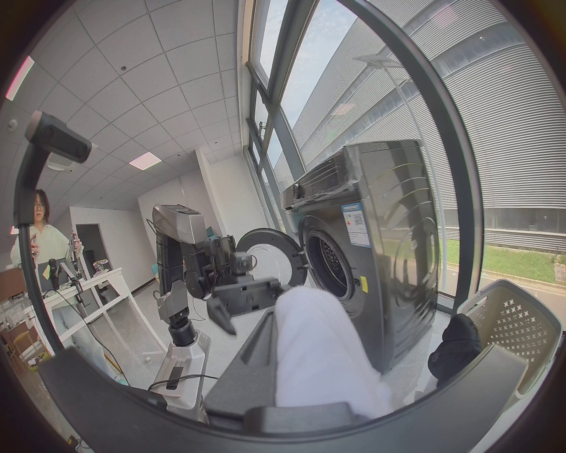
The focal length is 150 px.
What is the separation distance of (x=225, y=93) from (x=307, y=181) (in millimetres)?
2785

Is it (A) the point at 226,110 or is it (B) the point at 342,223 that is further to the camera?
(A) the point at 226,110

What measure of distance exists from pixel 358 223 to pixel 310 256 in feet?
1.440

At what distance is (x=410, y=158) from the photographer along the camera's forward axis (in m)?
0.369

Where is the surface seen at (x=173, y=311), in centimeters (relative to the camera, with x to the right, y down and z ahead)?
(-31.6, 24.3, 34.7)

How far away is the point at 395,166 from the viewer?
0.350 meters

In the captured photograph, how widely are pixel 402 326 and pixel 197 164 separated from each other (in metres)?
5.105

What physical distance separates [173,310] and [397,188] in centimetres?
71.7

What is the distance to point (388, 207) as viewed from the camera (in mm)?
347

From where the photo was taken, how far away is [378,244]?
0.342m

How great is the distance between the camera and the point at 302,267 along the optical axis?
0.818 metres

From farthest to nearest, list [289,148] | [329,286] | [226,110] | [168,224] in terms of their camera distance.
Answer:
[226,110]
[289,148]
[329,286]
[168,224]

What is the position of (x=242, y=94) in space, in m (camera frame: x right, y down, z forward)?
(-0.724, -2.342, 2.120)

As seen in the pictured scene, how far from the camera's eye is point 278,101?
5.053ft

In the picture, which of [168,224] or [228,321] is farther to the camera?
[168,224]

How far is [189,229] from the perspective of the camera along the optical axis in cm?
30.6

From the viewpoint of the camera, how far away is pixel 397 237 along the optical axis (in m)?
0.362

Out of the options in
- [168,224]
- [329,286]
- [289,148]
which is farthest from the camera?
[289,148]

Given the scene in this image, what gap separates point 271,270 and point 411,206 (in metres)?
0.728

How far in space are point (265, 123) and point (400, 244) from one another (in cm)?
262.7

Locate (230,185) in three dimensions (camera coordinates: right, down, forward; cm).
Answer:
(-157.9, -127.5, 440.4)

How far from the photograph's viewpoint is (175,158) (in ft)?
10.412
